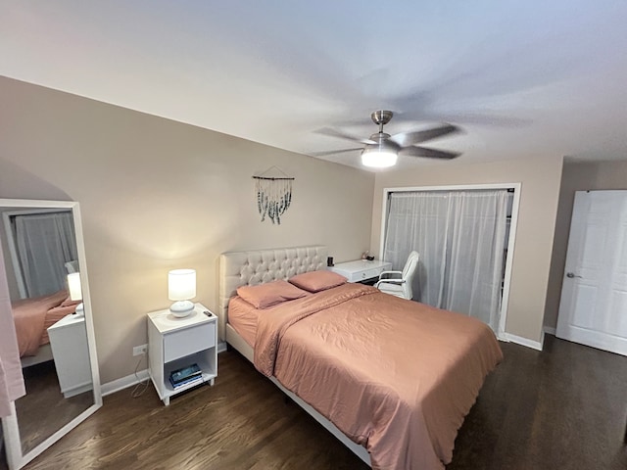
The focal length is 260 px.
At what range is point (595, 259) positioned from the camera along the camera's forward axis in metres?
3.44

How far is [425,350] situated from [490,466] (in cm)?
84

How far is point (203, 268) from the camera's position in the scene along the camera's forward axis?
9.25ft

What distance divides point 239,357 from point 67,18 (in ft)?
9.72

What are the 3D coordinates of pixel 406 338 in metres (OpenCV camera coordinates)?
(0.73, 0.82, 2.08)

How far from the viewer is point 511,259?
353cm

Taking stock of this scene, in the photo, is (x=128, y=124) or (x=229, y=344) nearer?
(x=128, y=124)

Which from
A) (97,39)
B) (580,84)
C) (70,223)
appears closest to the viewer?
(97,39)

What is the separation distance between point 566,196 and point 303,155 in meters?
3.71

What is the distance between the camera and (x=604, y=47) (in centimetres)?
118

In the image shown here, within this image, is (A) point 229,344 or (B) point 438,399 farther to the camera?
(A) point 229,344

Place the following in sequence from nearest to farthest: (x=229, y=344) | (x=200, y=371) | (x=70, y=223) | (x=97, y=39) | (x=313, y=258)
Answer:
(x=97, y=39) < (x=70, y=223) < (x=200, y=371) < (x=229, y=344) < (x=313, y=258)

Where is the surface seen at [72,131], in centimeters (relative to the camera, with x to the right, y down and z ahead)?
(-184, -79, 199)

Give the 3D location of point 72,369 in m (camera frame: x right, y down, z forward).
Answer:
(-1.82, 1.02, 1.98)

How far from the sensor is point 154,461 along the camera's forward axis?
172cm

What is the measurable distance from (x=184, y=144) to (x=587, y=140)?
3886 millimetres

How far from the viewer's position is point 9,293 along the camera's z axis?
1561 millimetres

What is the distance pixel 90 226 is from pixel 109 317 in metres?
0.80

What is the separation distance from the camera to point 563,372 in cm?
288

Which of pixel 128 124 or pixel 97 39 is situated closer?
pixel 97 39

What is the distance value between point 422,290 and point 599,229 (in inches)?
92.1

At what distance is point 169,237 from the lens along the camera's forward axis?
2553mm

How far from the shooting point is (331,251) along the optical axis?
4.28 m
